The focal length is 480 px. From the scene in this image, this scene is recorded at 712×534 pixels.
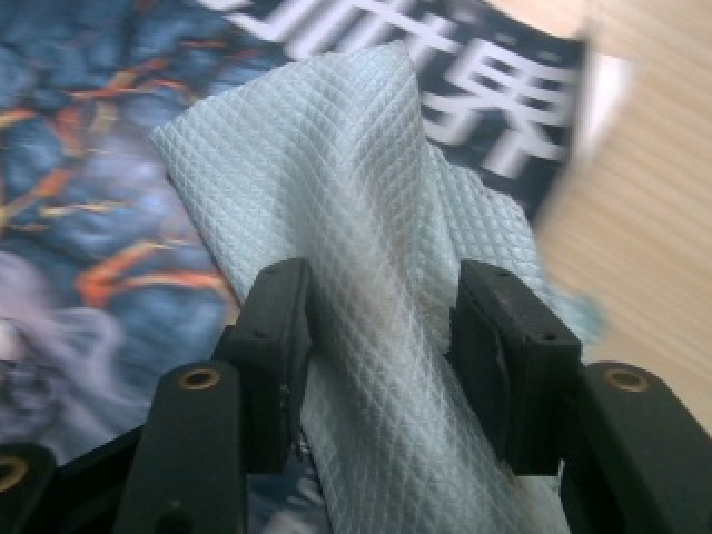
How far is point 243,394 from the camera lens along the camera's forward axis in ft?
0.22

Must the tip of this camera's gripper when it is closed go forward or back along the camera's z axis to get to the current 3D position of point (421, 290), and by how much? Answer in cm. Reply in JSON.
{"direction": "back", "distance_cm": 1.8}

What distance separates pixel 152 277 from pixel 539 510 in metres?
0.09

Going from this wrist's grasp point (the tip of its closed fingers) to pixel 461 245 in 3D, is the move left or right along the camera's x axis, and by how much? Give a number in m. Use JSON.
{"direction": "right", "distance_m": 0.018}

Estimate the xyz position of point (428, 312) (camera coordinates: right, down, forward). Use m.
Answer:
(0.014, 0.009, 0.094)

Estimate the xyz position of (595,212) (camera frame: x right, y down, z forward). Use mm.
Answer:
(72, -16, 148)

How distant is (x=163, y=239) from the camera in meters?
0.12

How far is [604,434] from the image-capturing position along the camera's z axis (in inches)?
2.30

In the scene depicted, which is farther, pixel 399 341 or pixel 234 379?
pixel 399 341

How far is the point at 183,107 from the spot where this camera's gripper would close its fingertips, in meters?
0.07

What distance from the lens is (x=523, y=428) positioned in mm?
71

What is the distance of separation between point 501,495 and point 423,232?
0.163 ft

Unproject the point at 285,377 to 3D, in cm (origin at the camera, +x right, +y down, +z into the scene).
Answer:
(-1.0, 1.6, 6.8)

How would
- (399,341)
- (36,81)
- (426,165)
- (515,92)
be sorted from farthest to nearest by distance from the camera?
(515,92), (36,81), (426,165), (399,341)

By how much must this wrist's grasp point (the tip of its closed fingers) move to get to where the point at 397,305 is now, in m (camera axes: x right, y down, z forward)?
(0.003, -0.002, -0.027)

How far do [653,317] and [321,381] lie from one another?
10.2 cm

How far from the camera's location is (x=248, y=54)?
0.14 m

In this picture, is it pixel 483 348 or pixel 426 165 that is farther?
pixel 426 165

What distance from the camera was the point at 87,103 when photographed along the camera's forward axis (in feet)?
0.41

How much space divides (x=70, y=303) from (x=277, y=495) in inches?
2.49

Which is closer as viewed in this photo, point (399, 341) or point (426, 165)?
point (399, 341)

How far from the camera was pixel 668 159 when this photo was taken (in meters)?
0.16

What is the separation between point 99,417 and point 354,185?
7.2cm

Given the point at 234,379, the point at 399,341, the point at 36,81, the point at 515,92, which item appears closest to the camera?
the point at 234,379

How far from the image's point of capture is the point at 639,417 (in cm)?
6.0

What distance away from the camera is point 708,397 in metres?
0.13
